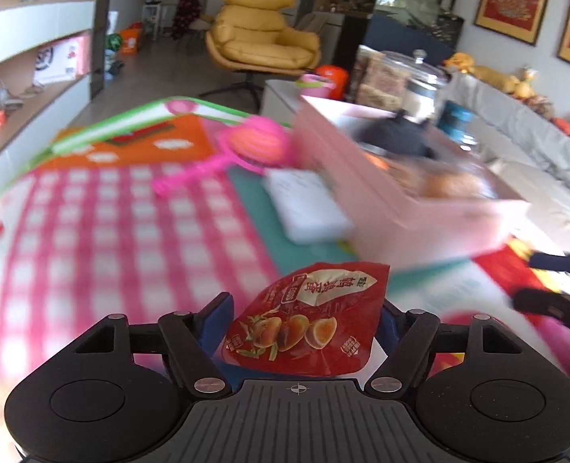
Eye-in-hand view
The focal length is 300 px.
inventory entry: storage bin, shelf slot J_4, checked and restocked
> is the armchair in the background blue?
no, the armchair is yellow.
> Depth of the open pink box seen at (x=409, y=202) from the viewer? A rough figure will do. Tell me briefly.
About 17 cm from the camera.
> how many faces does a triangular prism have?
a triangular prism has five faces.
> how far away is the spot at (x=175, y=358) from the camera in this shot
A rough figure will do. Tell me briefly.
It's about 7 cm away.
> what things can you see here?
red packet, black gripper, pink box, white block, pink toy, checked table cover, yellow armchair
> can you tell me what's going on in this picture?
a black gripper is holding a shiny red packet over a table with a colorful cover, with a pink box and a room with a yellow armchair behind it.
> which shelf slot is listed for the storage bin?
J_4
